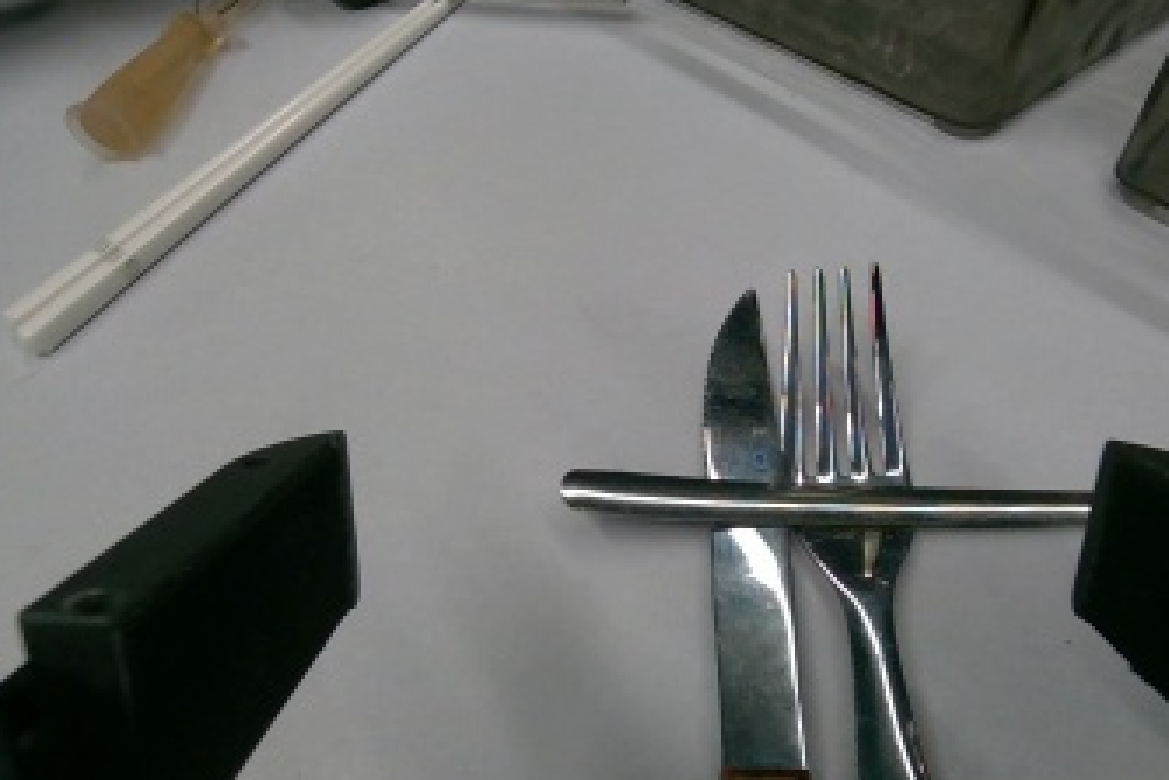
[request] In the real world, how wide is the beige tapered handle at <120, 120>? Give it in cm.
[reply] Roughly 2.4 cm.
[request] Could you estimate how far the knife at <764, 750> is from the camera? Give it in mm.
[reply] Close to 115 mm.
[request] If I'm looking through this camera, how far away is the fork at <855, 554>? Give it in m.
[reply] It's roughly 0.134 m from the lens.
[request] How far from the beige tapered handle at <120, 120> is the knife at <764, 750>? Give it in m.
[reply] Somewhere around 0.277 m.
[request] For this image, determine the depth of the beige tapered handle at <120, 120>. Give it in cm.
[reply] Roughly 25.2 cm from the viewpoint.
